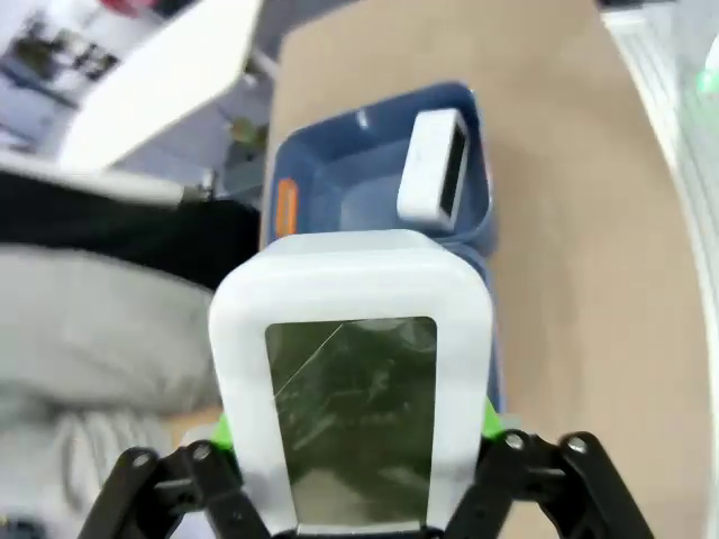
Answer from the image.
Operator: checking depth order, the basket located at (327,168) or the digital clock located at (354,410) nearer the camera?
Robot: the digital clock
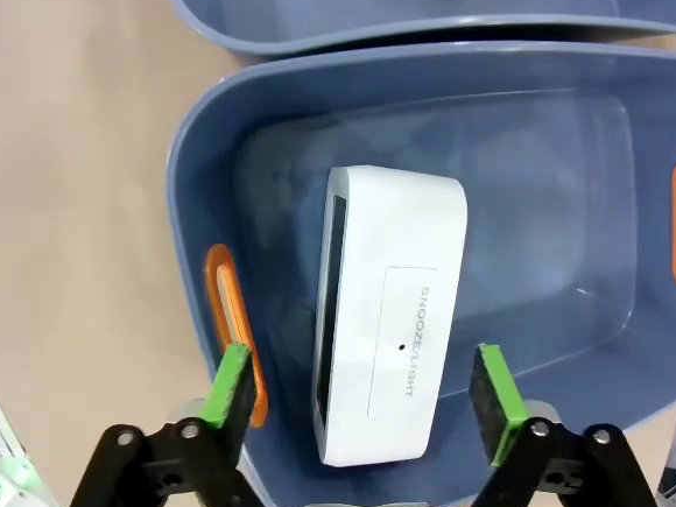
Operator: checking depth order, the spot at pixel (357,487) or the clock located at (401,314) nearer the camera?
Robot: the clock located at (401,314)
